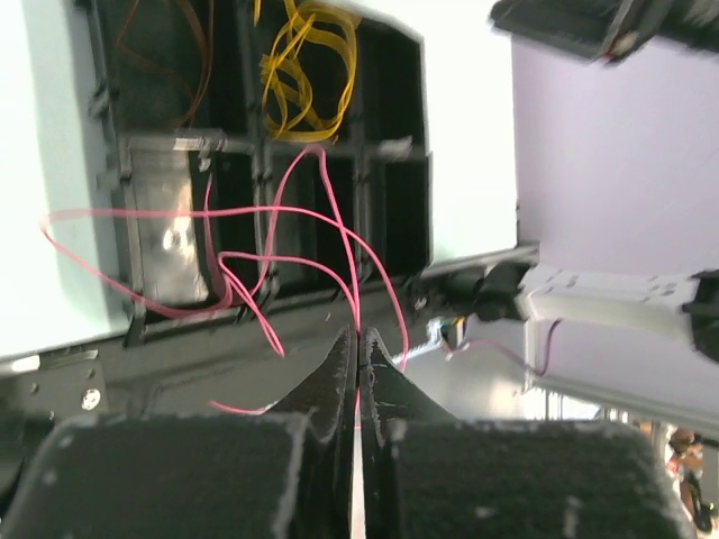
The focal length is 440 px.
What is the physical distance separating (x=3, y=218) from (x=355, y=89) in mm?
341

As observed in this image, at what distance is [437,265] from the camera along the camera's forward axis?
2.337ft

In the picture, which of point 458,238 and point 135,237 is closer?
point 135,237

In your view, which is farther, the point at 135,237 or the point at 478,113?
the point at 478,113

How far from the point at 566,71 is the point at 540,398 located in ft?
2.274

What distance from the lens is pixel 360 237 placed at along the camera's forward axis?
1.609 ft

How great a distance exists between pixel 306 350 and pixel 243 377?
0.285 feet

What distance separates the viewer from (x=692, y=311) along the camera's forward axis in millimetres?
446

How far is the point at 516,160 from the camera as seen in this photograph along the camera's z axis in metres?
0.917

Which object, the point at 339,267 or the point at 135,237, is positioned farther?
the point at 339,267

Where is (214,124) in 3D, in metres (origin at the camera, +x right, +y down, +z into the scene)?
(-0.150, -0.149, 0.438)

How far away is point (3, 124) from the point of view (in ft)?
1.115

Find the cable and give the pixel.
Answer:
(276, 209)

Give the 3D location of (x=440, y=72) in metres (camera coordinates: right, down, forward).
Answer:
(0.122, -0.315, 0.686)

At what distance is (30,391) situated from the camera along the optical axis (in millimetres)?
354

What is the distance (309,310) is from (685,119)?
0.685 m

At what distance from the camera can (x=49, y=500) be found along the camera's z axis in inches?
1.20

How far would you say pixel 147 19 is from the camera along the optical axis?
1.311 feet
